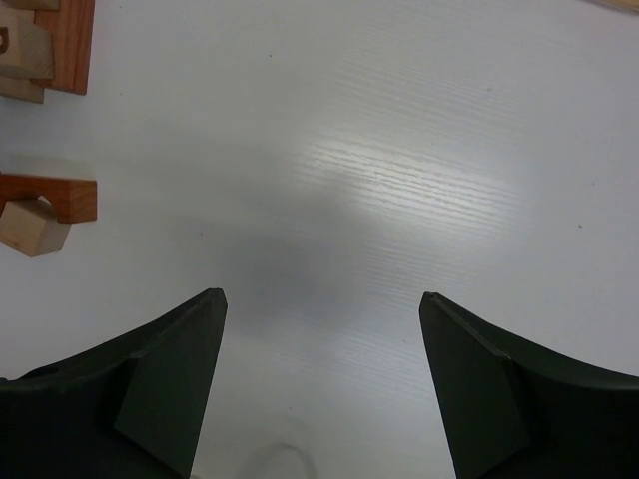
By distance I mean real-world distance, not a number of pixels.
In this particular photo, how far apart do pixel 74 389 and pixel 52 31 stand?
0.295 m

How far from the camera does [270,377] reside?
30.9 cm

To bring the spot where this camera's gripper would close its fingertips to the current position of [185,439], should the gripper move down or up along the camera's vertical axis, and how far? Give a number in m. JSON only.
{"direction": "down", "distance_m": 0.033}

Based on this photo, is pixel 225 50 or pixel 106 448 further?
pixel 225 50

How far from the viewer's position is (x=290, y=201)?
11.33 inches

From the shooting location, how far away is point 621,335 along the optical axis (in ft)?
0.977

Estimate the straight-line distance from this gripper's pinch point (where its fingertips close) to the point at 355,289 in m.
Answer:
0.150

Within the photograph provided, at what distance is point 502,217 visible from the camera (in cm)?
28.6

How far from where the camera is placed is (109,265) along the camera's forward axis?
0.298 meters

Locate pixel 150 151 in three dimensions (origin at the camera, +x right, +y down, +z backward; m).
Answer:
(-0.129, -0.068, -0.285)

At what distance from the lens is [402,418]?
31.2cm

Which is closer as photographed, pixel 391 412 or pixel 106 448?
pixel 106 448

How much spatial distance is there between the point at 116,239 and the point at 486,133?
284mm

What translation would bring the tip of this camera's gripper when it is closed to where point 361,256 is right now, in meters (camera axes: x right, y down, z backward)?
(0.029, -0.012, -0.144)

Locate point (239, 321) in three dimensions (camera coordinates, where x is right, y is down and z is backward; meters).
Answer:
(-0.067, 0.060, -0.302)

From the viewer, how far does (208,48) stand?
27.3 centimetres

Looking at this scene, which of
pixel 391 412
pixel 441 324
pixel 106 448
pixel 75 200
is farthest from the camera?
pixel 391 412

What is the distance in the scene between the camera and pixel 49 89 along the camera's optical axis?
0.917 feet

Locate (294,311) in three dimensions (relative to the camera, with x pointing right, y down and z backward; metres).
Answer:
(-0.025, 0.052, -0.300)

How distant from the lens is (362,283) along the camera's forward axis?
0.971 ft

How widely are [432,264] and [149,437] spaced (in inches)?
9.43

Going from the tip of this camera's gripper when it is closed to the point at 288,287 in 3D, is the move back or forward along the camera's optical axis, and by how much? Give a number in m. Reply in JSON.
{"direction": "forward", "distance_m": 0.149}

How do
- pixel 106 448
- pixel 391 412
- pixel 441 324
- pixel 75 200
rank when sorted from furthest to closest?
pixel 391 412
pixel 75 200
pixel 441 324
pixel 106 448

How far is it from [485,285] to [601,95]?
15.6cm

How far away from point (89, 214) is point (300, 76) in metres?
0.181

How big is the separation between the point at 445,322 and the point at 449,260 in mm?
185

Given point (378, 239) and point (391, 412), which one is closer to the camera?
point (378, 239)
